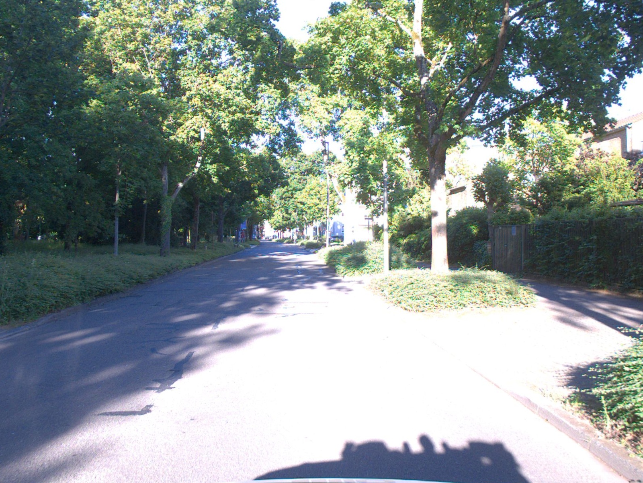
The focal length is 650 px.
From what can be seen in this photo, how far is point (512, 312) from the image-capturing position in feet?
40.9

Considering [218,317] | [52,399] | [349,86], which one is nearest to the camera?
[52,399]

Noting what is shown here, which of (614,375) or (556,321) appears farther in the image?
(556,321)

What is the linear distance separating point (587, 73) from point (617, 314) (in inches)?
179

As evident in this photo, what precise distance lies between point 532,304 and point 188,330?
6857mm

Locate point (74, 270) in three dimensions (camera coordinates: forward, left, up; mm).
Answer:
(15531, 5938, -671)

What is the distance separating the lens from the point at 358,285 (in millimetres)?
20960

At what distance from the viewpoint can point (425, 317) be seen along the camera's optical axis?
12.4 metres

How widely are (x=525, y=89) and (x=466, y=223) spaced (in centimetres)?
1181

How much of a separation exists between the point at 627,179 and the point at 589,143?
4191 mm

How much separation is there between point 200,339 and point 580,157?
2349 cm

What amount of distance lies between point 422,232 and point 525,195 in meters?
8.83

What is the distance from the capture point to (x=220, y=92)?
30.9 meters

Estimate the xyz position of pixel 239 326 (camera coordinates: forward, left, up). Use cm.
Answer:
(1142, 145, -143)

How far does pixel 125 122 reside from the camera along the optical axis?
22.5m

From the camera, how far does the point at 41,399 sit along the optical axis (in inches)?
253

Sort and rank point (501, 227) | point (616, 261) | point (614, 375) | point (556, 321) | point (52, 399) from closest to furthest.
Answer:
point (614, 375)
point (52, 399)
point (556, 321)
point (616, 261)
point (501, 227)

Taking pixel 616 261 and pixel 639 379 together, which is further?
pixel 616 261

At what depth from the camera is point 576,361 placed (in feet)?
26.0

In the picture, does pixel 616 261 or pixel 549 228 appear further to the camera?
pixel 549 228

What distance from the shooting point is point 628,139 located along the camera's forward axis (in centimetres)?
2919

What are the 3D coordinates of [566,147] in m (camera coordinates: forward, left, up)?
(28.20, -10.58, 3.89)

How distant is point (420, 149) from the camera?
17.9m
